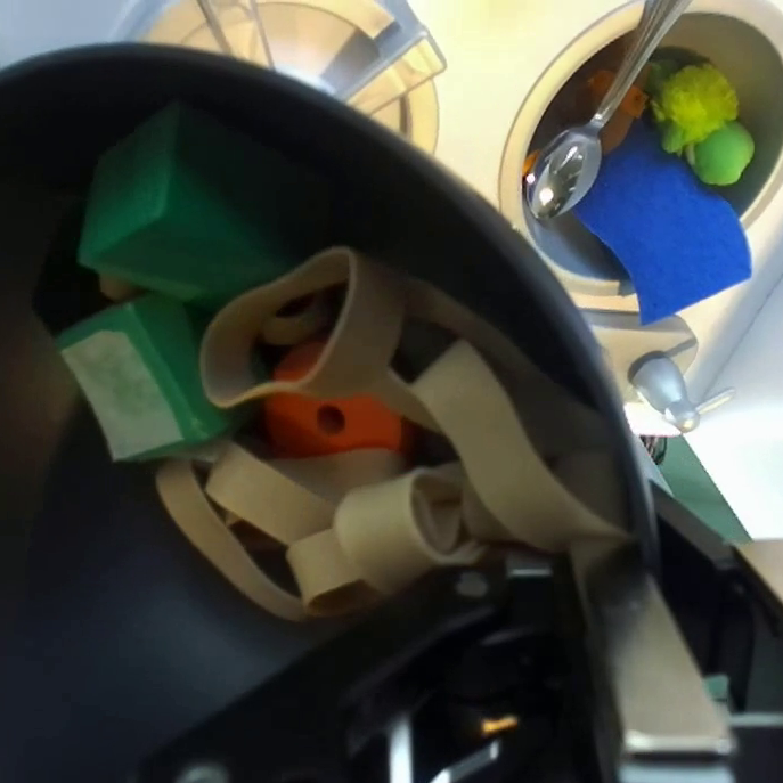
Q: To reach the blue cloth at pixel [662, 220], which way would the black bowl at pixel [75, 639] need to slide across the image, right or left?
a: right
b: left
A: a
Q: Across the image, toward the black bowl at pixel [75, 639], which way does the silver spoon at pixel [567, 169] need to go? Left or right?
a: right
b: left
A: b
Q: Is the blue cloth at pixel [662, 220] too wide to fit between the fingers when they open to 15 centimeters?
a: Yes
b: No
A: b
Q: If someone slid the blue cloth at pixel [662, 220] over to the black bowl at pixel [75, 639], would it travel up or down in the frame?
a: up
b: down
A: b
